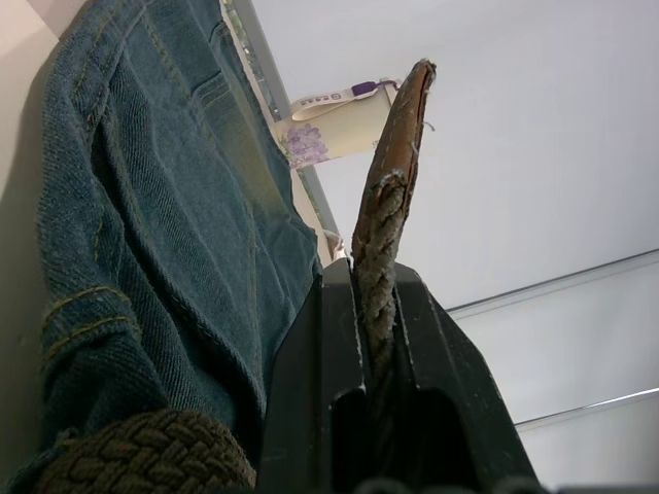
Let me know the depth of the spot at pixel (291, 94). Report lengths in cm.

That's 79.9 cm.

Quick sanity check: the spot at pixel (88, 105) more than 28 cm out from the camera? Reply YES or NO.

NO

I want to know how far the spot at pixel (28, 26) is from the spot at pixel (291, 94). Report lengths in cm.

About 72.4 cm, straight-line.

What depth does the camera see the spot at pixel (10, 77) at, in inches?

Maybe 4.1 in.

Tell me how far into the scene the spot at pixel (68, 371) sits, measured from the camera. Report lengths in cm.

Approximately 8.1 cm.

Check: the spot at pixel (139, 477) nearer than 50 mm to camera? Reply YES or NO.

NO

